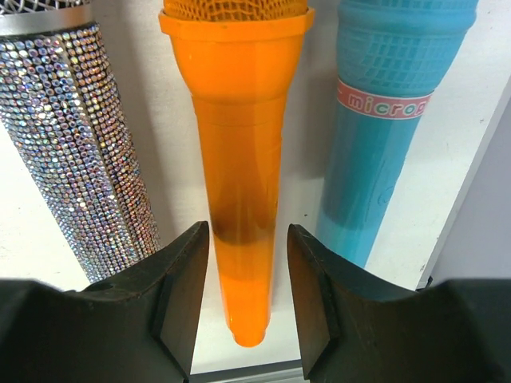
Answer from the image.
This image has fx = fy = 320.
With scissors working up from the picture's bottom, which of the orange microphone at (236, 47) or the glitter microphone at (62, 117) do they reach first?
The glitter microphone.

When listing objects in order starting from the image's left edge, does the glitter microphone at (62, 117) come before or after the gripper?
Before.

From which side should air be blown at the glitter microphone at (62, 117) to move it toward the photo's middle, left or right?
Left.

